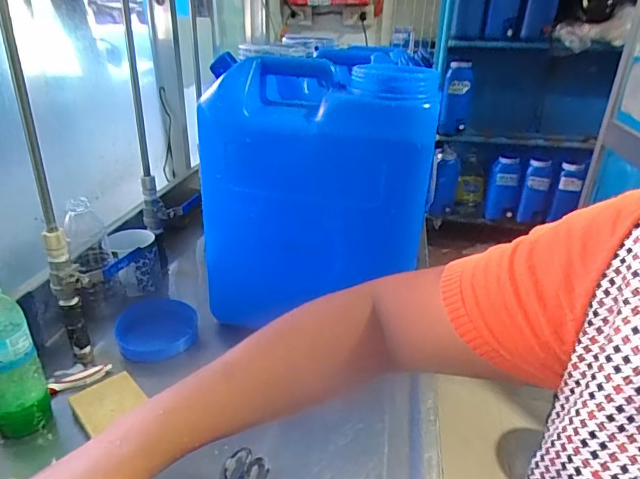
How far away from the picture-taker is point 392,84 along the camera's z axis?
0.56 meters

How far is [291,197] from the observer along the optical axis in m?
0.60

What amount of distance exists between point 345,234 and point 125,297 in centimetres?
42.1

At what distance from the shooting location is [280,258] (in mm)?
666

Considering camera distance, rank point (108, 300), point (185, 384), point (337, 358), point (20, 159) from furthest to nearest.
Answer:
point (108, 300)
point (20, 159)
point (337, 358)
point (185, 384)

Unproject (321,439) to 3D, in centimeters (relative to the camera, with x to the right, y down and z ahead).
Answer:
(0.2, 25.7, 57.7)

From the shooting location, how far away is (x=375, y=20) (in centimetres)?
183.4

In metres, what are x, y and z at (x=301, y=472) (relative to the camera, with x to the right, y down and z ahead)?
(-0.021, 0.276, 0.533)

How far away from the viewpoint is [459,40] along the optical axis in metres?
2.59

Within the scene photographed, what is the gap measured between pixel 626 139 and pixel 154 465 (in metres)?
2.08

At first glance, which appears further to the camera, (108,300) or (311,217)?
(108,300)

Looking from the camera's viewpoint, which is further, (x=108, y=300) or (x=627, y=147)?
(x=627, y=147)

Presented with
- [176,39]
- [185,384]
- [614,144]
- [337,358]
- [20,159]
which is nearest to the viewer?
[185,384]

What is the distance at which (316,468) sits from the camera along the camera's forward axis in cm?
54.1

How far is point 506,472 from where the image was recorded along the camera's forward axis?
1.49m

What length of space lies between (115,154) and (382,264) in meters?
0.65

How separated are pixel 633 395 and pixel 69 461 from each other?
30.9cm

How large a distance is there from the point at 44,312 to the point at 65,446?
21.2 centimetres

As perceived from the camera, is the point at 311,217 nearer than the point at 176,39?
Yes

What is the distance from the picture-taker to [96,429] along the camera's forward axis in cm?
54.7

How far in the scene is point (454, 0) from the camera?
8.277 ft

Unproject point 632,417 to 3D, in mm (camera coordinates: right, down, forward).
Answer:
(139, 79, 200)

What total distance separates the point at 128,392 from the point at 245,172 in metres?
0.33
